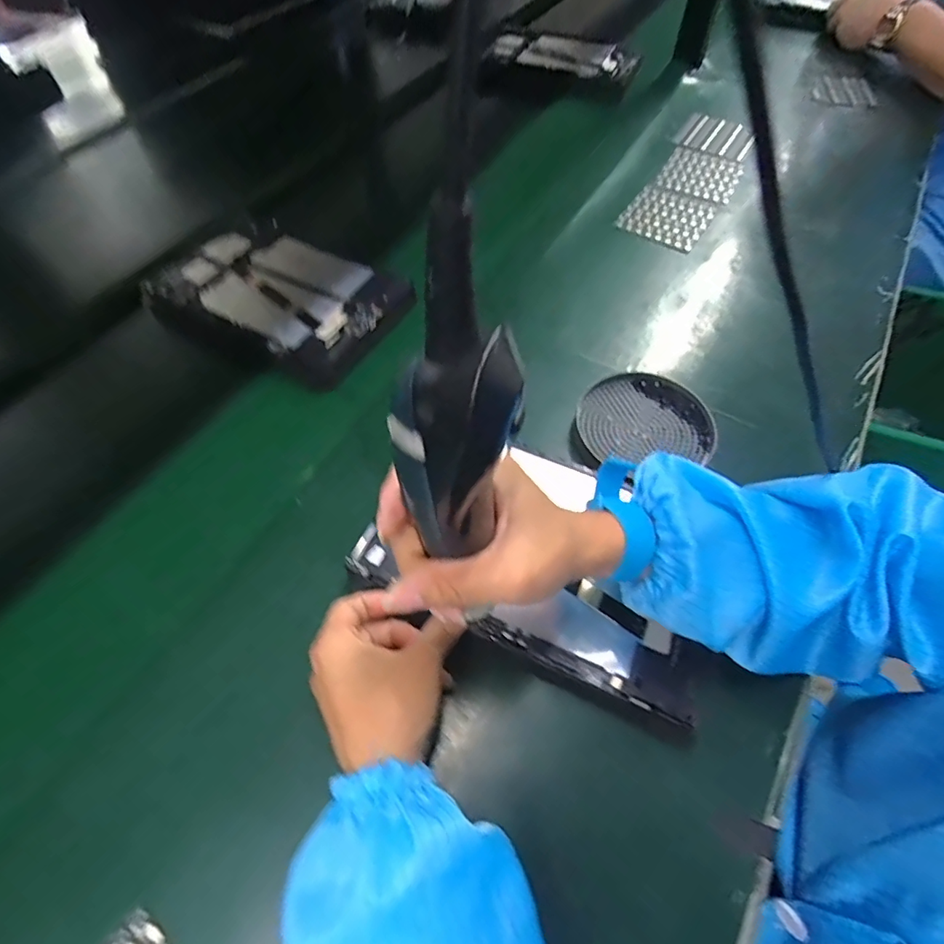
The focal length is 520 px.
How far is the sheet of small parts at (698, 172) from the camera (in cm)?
66.6
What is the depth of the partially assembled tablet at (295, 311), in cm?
53.3
